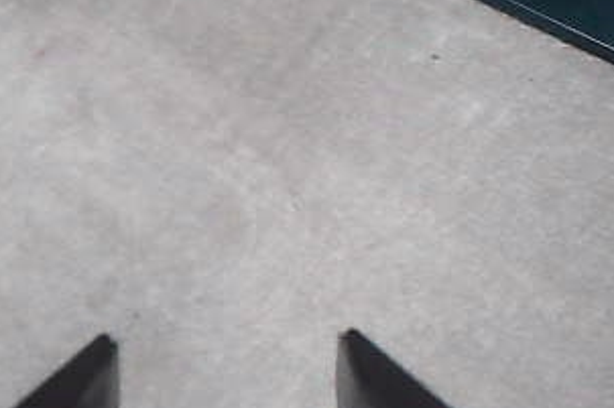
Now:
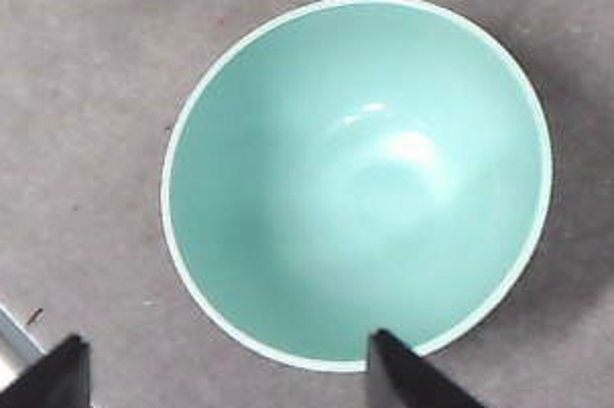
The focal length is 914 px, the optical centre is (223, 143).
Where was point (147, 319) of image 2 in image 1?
out of view
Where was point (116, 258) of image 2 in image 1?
out of view
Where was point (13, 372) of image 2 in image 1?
out of view
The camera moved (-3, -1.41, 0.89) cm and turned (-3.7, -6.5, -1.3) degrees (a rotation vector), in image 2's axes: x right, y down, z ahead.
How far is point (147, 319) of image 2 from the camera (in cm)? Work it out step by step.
Same point in image 1: out of view, so can't triangulate
Estimated depth ≈ 34.4 cm
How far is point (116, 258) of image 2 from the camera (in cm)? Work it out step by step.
Same point in image 1: out of view, so can't triangulate
Estimated depth ≈ 35.8 cm
